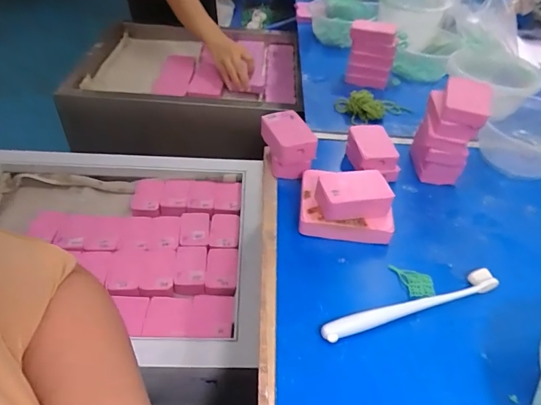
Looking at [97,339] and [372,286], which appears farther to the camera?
[372,286]

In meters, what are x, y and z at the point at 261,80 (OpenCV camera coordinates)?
(-0.019, -0.265, 0.906)

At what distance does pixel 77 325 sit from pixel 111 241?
33.6cm

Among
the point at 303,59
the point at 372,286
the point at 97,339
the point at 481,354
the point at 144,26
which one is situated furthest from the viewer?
the point at 144,26

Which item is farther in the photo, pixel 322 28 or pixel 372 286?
pixel 322 28

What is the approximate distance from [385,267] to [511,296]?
4.78 inches

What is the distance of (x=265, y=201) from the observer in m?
0.481

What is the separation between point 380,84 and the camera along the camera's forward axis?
0.707 m

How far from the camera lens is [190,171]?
2.485 ft

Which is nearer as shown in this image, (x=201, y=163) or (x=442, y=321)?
(x=442, y=321)

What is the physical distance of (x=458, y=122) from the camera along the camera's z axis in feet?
1.484

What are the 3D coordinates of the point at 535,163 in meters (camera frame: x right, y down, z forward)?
(0.338, -0.049, 0.531)

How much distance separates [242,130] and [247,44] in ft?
1.130

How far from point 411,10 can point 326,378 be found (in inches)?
27.16

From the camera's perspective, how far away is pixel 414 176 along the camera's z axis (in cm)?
52.3

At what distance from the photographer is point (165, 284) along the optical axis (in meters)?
0.588

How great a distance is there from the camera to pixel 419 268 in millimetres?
414

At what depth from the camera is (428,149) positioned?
47.8 centimetres

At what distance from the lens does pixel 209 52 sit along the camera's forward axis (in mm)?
992

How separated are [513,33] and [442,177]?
0.428m

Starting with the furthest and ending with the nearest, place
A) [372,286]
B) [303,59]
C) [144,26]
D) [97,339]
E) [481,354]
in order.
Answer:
1. [144,26]
2. [303,59]
3. [372,286]
4. [481,354]
5. [97,339]

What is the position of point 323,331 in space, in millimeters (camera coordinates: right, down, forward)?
(45, 108, 350)

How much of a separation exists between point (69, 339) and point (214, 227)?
383mm
